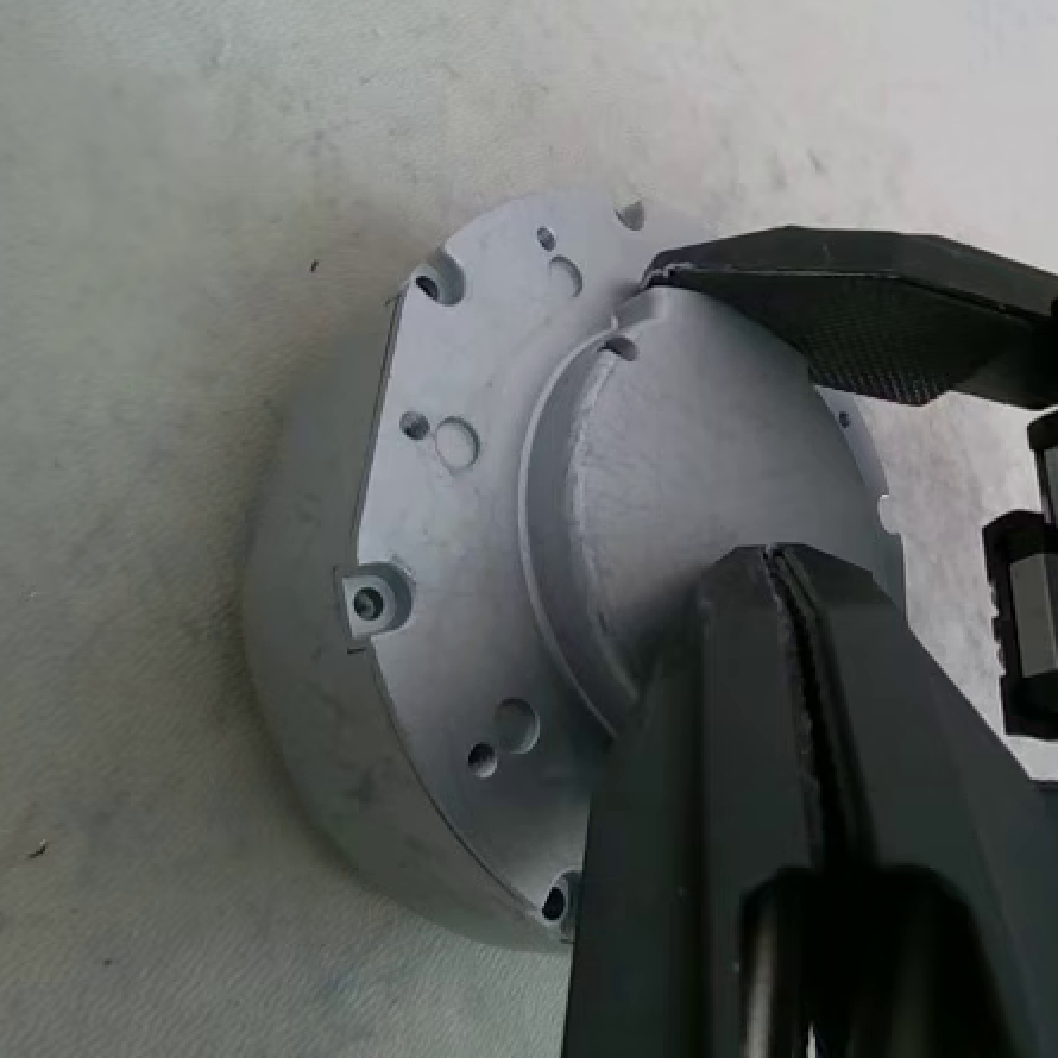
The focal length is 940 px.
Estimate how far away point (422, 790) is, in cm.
9.1
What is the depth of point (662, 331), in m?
0.121
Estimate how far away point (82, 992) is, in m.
0.096
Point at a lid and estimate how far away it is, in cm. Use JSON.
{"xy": [462, 607], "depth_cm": 9.2}
